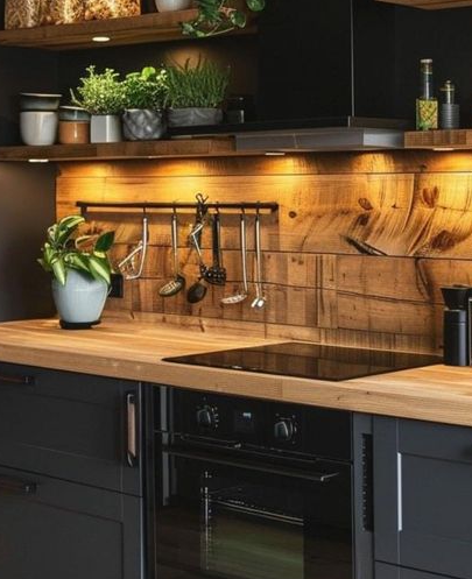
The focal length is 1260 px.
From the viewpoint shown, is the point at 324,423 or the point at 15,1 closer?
the point at 324,423

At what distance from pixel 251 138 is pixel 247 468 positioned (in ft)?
3.23

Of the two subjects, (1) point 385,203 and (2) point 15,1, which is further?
(2) point 15,1

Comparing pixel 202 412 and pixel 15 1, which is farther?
pixel 15 1

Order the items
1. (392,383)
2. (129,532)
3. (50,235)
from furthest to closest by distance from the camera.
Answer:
(50,235), (129,532), (392,383)

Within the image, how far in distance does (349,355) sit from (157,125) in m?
1.06

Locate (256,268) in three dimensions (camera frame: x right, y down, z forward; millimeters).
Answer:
(69, -69, 4108)

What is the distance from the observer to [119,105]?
13.9ft

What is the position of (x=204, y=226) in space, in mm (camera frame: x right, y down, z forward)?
(-106, -213, 4264)

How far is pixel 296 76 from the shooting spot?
360cm

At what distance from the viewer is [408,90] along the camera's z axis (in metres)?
3.67

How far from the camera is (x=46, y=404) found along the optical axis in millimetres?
3889

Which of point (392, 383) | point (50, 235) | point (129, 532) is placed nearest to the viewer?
point (392, 383)

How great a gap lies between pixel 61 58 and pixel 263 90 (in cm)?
133

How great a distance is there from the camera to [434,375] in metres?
3.20

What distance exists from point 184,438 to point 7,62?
5.87 ft

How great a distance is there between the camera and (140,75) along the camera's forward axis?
4.20 meters

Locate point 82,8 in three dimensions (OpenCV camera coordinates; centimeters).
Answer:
(-53, -96, 431)

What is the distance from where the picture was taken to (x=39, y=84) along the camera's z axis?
4.71 meters

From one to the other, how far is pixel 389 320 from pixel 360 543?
87 centimetres

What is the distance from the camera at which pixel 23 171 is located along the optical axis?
4.66 meters

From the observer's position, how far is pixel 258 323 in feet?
13.5

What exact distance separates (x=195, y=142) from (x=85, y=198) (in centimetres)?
89
